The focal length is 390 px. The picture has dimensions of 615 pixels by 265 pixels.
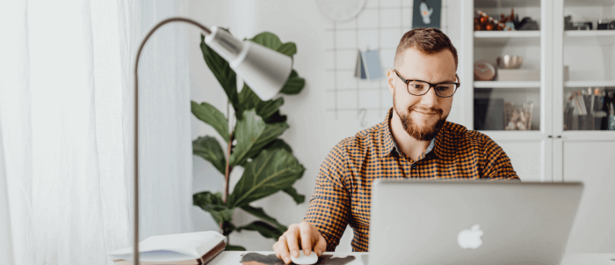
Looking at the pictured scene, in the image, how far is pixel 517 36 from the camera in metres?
2.31

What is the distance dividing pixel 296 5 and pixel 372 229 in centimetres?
203

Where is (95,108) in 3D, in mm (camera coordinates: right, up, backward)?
(-681, 76, -1260)

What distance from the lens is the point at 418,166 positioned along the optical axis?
51.5 inches

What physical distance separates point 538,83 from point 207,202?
202 centimetres

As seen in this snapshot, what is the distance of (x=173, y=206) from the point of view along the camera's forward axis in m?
2.03

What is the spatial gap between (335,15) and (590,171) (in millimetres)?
1742

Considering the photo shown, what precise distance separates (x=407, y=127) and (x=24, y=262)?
1138mm

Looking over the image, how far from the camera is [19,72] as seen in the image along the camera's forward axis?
3.22ft

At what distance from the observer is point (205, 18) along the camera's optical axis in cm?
250

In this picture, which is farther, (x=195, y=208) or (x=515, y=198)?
(x=195, y=208)

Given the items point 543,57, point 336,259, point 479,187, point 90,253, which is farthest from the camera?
point 543,57

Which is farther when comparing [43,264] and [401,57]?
[401,57]

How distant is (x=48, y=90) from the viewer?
110cm

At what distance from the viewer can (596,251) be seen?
224 centimetres

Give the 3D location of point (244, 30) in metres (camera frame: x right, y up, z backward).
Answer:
(-0.40, 0.65, -2.48)

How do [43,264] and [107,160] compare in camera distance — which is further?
[107,160]

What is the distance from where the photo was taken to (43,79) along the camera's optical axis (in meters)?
1.09

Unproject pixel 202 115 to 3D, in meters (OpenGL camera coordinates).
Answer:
(-0.58, 0.09, -2.17)

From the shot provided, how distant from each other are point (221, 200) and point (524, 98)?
1891mm

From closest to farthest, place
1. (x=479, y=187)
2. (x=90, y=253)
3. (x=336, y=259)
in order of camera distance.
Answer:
(x=479, y=187) → (x=336, y=259) → (x=90, y=253)

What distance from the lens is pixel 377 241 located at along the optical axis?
708mm

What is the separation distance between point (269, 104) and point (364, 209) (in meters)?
1.11
